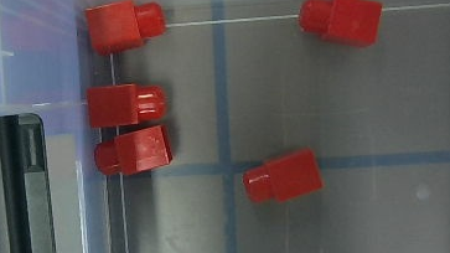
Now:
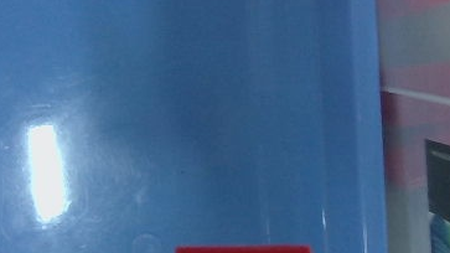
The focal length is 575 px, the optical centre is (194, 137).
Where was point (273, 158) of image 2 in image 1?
hidden
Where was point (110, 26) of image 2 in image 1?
out of view
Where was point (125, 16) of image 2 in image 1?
out of view
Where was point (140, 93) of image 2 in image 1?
out of view
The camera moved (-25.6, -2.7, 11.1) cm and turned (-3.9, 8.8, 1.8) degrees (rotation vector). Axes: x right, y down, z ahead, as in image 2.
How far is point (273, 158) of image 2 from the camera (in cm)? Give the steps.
Match in image 1: hidden, so can't triangulate
Depth by eye ≈ 33.5 cm
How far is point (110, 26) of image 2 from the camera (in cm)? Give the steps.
Match in image 1: out of view, so can't triangulate
Depth by eye ≈ 31.6 cm
